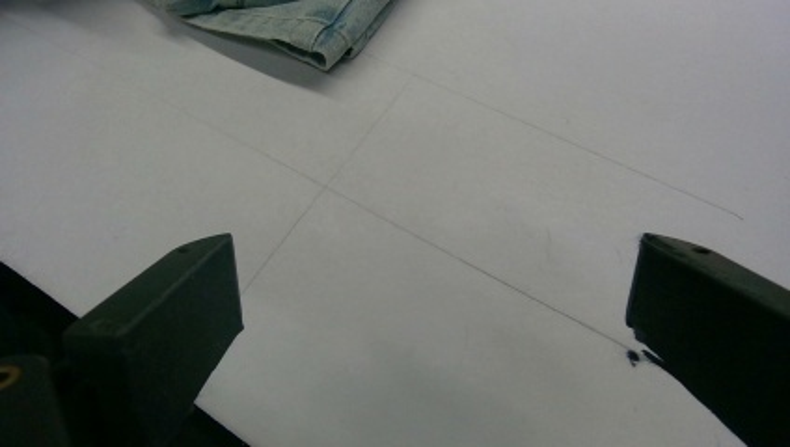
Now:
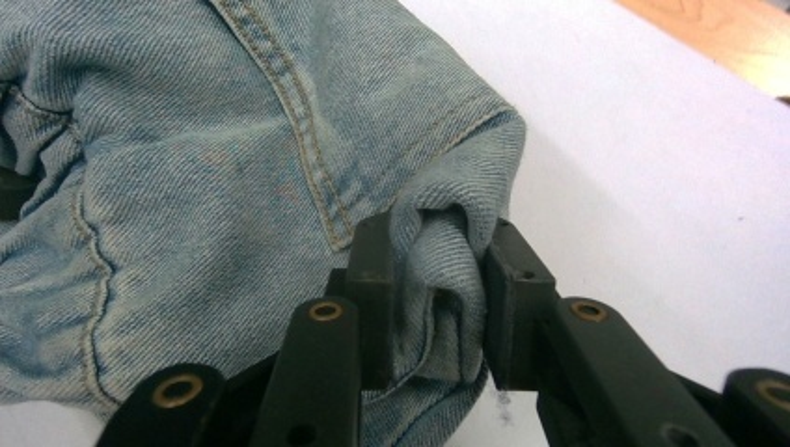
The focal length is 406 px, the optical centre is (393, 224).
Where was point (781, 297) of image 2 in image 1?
out of view
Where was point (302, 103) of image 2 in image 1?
out of view
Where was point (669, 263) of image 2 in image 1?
out of view
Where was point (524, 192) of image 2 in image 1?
out of view
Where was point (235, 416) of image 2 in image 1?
on the gripper
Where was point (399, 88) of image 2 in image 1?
out of view
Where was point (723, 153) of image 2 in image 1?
out of view
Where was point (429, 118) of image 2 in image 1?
out of view
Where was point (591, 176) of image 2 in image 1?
out of view
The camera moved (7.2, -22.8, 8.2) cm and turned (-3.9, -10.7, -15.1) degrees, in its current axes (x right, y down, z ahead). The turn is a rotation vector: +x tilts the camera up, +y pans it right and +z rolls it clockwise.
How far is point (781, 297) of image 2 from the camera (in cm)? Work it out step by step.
Match in image 1: out of view, so can't triangulate
Depth by eye ≈ 17.9 cm
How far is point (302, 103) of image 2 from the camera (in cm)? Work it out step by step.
Match in image 1: out of view, so can't triangulate
Depth by eye ≈ 15.1 cm
